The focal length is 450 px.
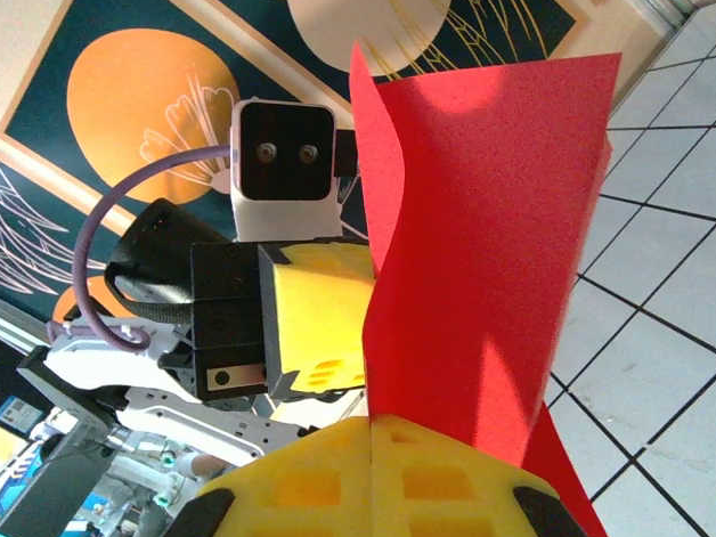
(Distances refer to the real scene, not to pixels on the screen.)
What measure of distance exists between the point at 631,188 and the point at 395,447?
1.830 feet

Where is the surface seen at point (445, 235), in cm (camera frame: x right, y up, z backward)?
(2.1, 0.8, -10.9)

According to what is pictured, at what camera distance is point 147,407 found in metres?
0.455

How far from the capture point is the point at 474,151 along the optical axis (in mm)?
103

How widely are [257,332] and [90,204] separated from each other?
678 millimetres

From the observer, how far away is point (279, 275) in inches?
5.43

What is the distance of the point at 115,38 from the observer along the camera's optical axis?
659 millimetres

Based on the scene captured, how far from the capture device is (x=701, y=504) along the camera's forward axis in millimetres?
279

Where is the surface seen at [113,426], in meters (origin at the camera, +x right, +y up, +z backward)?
(-0.255, -0.166, -0.465)

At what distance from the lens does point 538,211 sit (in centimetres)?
9.9

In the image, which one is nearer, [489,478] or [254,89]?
[489,478]

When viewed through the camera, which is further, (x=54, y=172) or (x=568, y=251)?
(x=54, y=172)

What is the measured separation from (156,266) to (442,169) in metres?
0.191

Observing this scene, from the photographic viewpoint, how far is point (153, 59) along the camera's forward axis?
673 millimetres

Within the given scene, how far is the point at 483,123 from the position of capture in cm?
10.1

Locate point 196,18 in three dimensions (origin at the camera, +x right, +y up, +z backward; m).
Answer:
(-0.238, 0.369, -0.663)

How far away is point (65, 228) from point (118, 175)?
13.1cm

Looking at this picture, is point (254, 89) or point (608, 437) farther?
point (254, 89)

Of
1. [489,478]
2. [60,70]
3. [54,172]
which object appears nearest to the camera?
[489,478]

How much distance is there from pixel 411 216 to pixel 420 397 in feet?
0.152

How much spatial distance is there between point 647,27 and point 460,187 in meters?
0.816

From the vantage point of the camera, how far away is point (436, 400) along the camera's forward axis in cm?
11.6

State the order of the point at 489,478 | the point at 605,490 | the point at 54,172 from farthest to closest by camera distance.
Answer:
1. the point at 54,172
2. the point at 605,490
3. the point at 489,478
